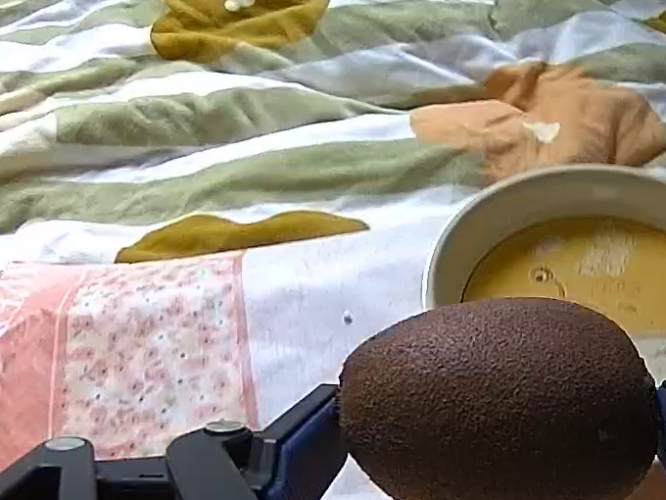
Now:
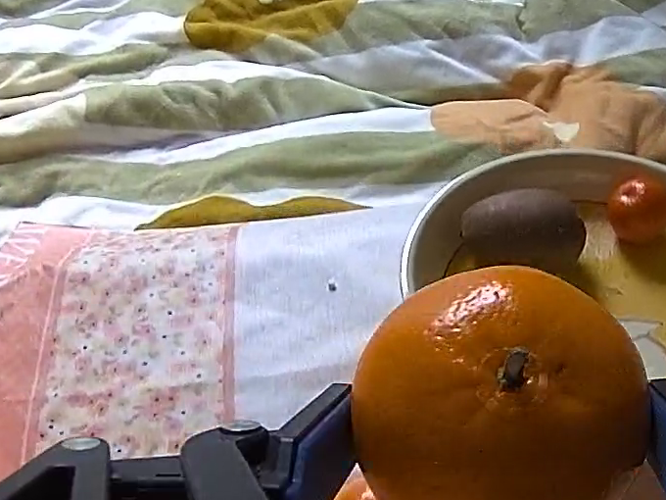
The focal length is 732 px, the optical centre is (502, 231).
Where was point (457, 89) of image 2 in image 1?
[433, 92]
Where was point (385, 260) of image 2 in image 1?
[399, 288]
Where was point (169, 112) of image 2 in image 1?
[143, 128]
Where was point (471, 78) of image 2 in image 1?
[447, 81]
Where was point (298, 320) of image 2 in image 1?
[316, 355]
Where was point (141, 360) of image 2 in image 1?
[159, 407]
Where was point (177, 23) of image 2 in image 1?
[143, 34]
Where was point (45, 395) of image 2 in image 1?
hidden
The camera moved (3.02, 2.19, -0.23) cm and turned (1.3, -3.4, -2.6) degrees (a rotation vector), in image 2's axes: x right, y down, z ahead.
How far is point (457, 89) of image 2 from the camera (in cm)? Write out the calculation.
In image 1: (433, 92)
Lens distortion: small
Corrected for the turn = (433, 92) rotated by (-1.3, 3.4, 2.6) degrees = (483, 108)
Shift in x = 483 - 457 = 26 px
Pixels from centre = 483 - 502 = -19 px
Depth = (focal length · move right - pixels from centre · move ahead) / shift = (732 · 3.02 - (-19) · (-0.23)) / 26 = (2210.64 - 4.37) / 26 = 2206.27 / 26 = 84.9 cm
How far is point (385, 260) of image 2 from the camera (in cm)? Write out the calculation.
In image 1: (399, 288)
Lens distortion: small
Corrected for the turn = (399, 288) rotated by (-1.3, 3.4, 2.6) degrees = (440, 301)
Shift in x = 440 - 385 = 55 px
Pixels from centre = 440 - 502 = -62 px
Depth = (focal length · move right - pixels from centre · move ahead) / shift = (732 · 3.02 - (-62) · (-0.23)) / 55 = (2210.64 - 14.26) / 55 = 2196.38 / 55 = 39.9 cm
